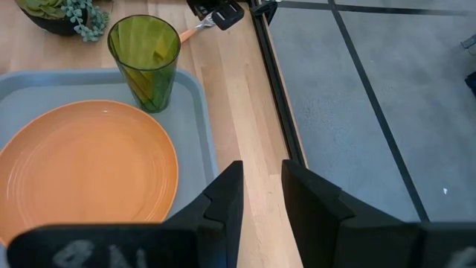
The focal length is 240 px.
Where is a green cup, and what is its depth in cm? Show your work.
Position in the image: (143, 37)
Opposite edges: (129, 17), (171, 91)
Apparent size = sqrt((171 - 129)^2 + (91 - 17)^2) = 85 px
Actual size: about 12.1 cm
Depth = focal length * actual size / apparent size = 240 * 12.1 / 85 = 34.2 cm
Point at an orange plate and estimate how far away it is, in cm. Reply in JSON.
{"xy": [90, 166], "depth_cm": 38.2}
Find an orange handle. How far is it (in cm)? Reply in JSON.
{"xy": [187, 33], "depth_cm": 52.6}
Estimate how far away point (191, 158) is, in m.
0.434
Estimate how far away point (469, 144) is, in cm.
174.9
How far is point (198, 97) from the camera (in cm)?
46.5
